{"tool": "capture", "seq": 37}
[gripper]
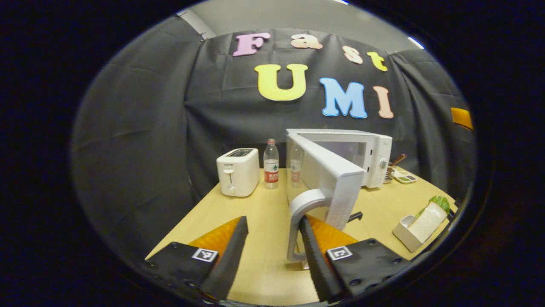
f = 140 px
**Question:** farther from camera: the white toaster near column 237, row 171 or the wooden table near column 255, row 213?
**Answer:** the white toaster

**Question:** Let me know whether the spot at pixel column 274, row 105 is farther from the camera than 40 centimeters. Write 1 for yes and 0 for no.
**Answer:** 1

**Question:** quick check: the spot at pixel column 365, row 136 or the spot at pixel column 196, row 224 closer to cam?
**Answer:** the spot at pixel column 196, row 224

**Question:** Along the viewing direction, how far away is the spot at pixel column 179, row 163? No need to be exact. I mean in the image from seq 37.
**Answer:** 71 centimeters

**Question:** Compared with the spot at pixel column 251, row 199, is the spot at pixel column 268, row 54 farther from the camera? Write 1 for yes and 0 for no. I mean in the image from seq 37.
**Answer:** 1

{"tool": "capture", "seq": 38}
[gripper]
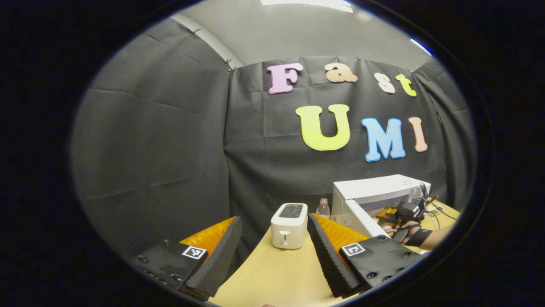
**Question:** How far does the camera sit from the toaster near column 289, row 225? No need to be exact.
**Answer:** 45 centimeters

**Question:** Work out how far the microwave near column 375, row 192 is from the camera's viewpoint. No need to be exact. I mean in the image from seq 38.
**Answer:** 40 centimeters

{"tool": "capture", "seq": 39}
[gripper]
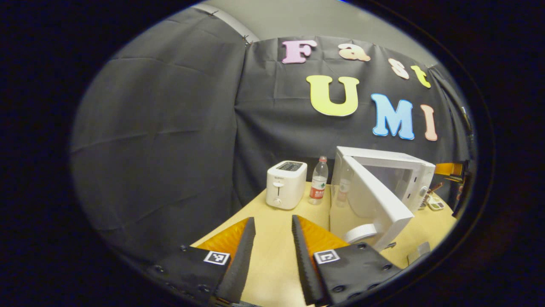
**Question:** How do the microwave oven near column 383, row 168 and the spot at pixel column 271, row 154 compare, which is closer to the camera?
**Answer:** the microwave oven near column 383, row 168

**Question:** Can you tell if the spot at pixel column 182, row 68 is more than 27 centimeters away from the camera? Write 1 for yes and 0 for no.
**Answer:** 1

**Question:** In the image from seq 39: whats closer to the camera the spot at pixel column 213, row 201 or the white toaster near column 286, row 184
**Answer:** the white toaster near column 286, row 184

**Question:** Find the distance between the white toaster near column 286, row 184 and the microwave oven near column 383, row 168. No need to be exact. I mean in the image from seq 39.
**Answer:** 37 centimeters

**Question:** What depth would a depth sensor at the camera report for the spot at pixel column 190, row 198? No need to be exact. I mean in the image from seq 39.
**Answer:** 61 centimeters

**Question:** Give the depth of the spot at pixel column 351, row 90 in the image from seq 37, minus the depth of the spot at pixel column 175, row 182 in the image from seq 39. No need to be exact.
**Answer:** 22 centimeters

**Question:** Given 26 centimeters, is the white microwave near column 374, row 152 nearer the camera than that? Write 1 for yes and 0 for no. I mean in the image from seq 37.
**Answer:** 0

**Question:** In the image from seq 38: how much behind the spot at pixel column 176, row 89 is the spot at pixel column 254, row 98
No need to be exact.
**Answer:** 43 centimeters

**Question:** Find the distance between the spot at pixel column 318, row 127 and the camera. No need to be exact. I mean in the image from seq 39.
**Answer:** 78 centimeters

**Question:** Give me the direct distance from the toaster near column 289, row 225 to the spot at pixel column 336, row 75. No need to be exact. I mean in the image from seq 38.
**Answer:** 117 centimeters

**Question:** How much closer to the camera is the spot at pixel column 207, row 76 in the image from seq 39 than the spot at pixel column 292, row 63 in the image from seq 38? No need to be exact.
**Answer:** 29 centimeters

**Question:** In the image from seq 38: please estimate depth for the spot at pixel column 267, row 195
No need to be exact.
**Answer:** 84 centimeters

